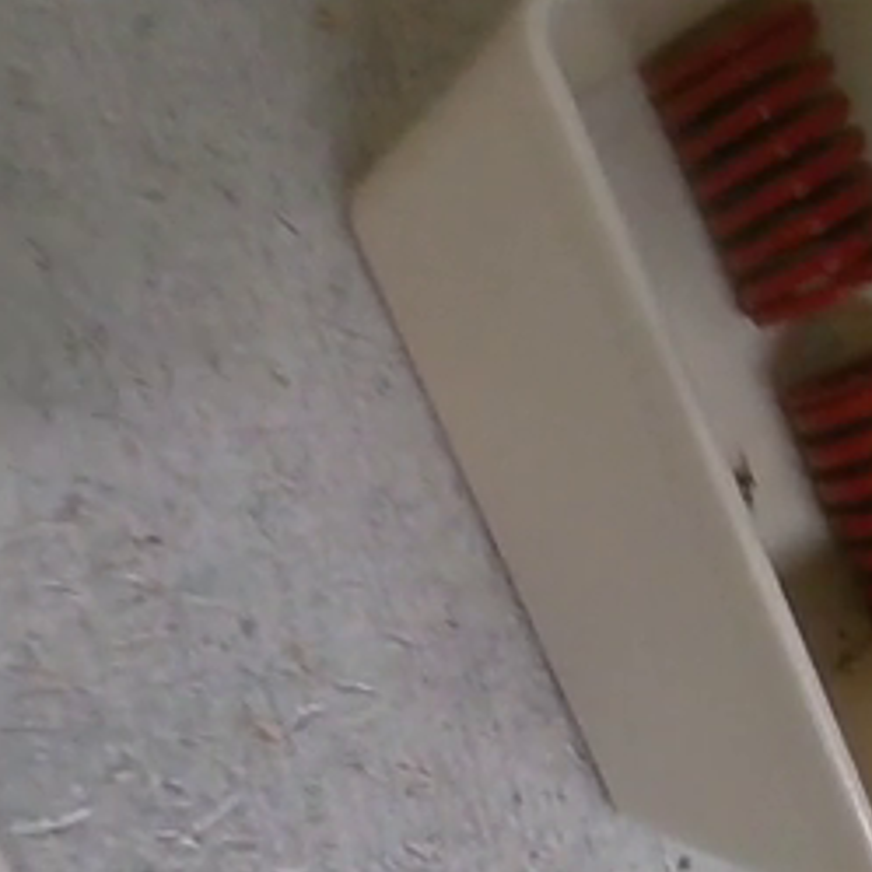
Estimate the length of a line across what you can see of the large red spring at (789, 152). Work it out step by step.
Physical span ~ 3.0 cm
Edges: (695, 193), (853, 126)
Span in the image = sqrt((853 - 695)**2 + (193 - 126)**2) = 172 px
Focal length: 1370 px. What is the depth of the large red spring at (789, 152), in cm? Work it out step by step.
Distance = focal length * physical span / span in the image = 1370 * 3.0 / 172 = 23.9 cm
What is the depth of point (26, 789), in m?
0.22
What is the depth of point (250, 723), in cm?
23.4
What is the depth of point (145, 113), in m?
0.23
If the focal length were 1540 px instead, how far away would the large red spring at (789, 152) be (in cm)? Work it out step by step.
Distance = focal length * physical span / span in the image = 1540 * 3.0 / 172 = 26.9 cm
